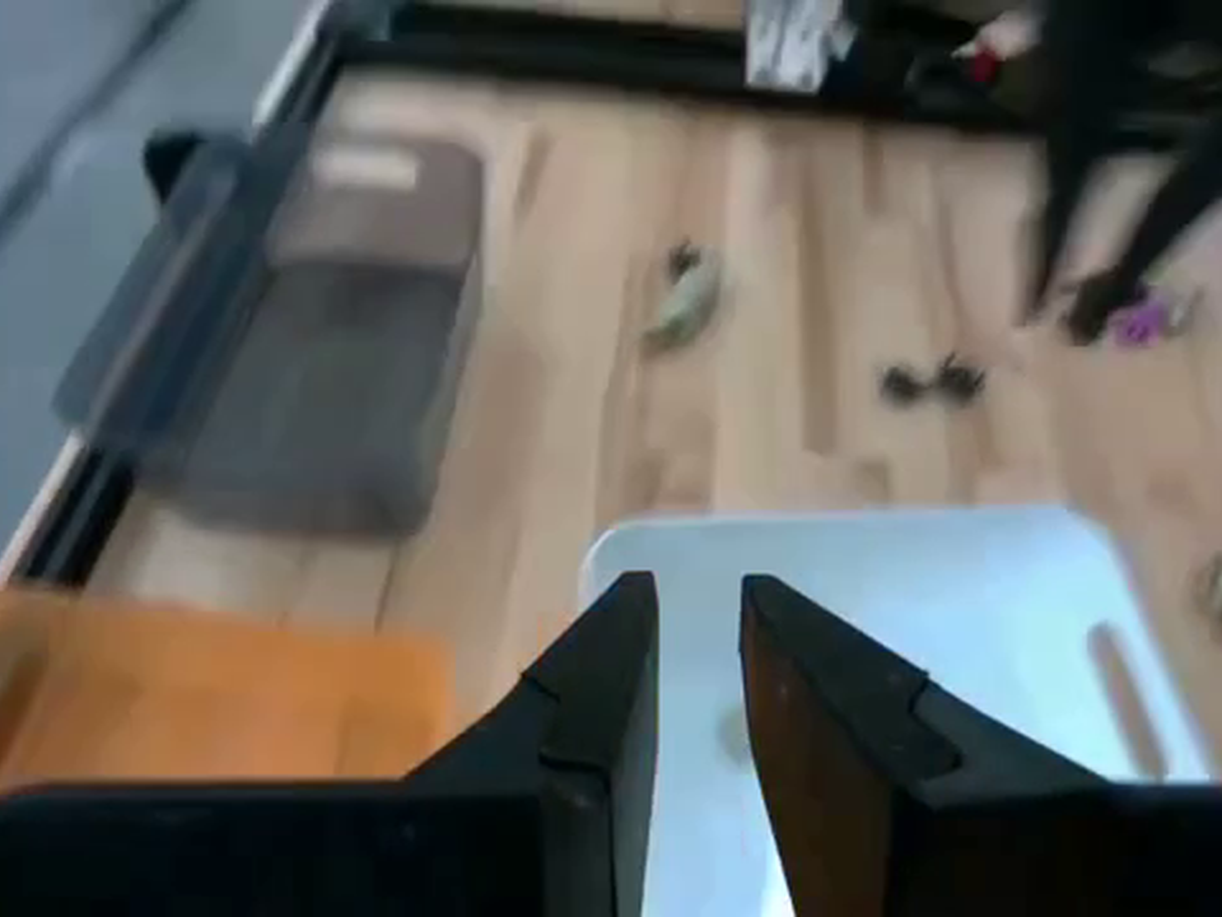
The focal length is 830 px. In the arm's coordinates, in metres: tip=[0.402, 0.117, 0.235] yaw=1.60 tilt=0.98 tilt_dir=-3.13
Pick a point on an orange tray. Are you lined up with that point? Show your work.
Orange tray: at (44, 686)
Spot straight below the gripper: (639, 898)
Gap right in the image ≈ -0.242 m
Gap up in the image ≈ 0.073 m
Image right, in the arm's axes = (cos(yaw), sin(yaw)) = (cos(1.60), sin(1.60)) = (-0.029, 1.000)
Image up, in the arm's axes = (-sin(yaw), cos(yaw)) = (-1.000, -0.029)
Move = gap right × image right + gap up × image up = -0.242 × (-0.029, 1.000) + 0.073 × (-1.000, -0.029) = (-0.066, -0.244) m
Target = tip + move = (0.402, 0.117) + (-0.066, -0.244) = (0.336, -0.127) m
Length of the move = √((-0.066)² + (-0.244)²) = 0.253 m
Lined up (within 0.02 m)? 0.253 ≥ 0.02, so no
